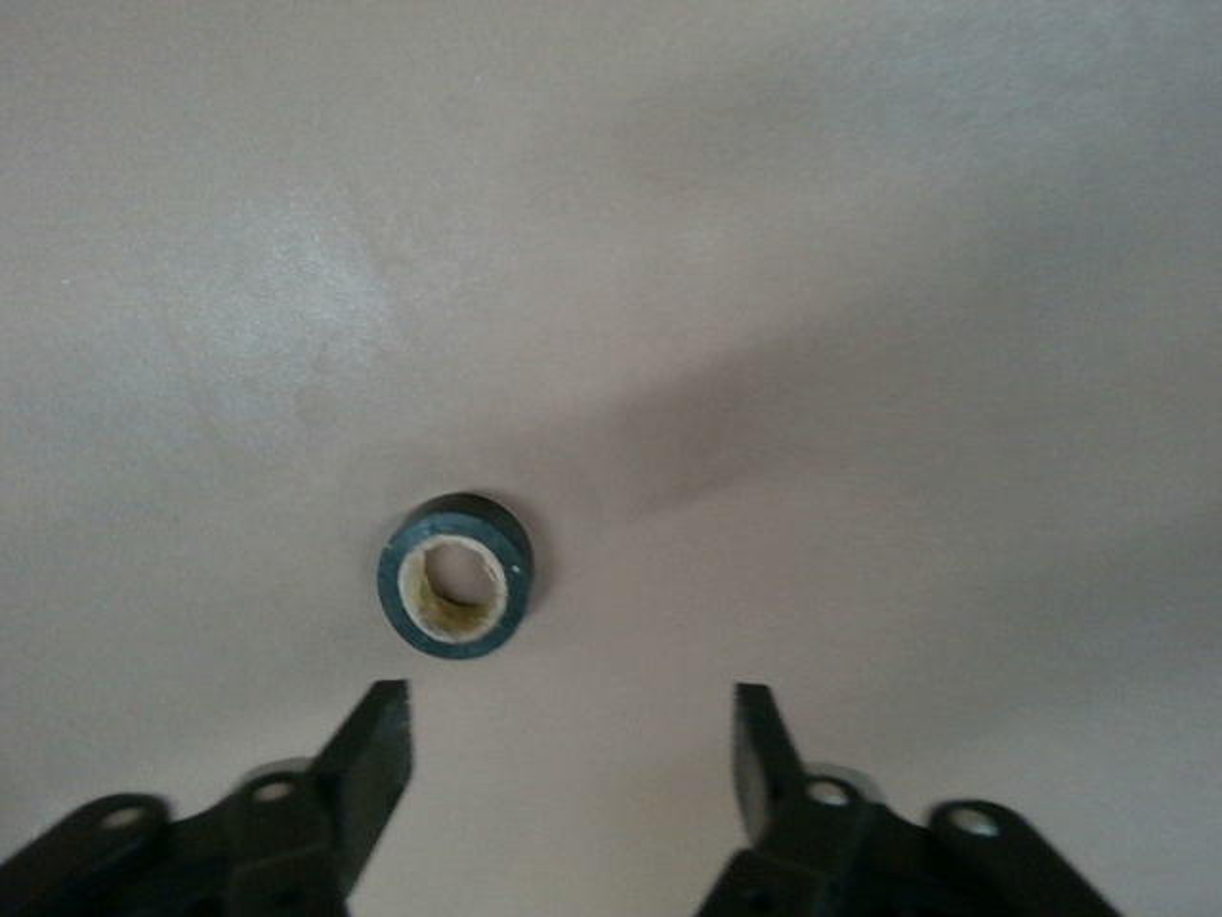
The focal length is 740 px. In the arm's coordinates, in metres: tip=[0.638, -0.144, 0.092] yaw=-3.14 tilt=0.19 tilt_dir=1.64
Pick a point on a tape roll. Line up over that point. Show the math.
Tape roll: pixel (440, 625)
Spot straight below the gripper: (583, 567)
Error right in the picture ≈ -0.048 m
Error up in the picture ≈ -0.013 m
Picture right, in the arm's axes = (cos(yaw), sin(yaw)) = (cos(-3.14), sin(-3.14)) = (-1.000, -0.002)
Picture up, in the arm's axes = (-sin(yaw), cos(yaw)) = (0.002, -1.000)
Move = error right * picture right + error up * picture up = -0.048 * (-1.000, -0.002) + (-0.013) * (0.002, -1.000) = (0.048, 0.013) m
Goal = tip + move = (0.638, -0.144) + (0.048, 0.013) = (0.686, -0.131) m
Length of the move = sqrt(0.048^2 + 0.013^2) = 0.050 m
Lined up before the move (within 0.02 m)? 0.050 >= 0.02, so no
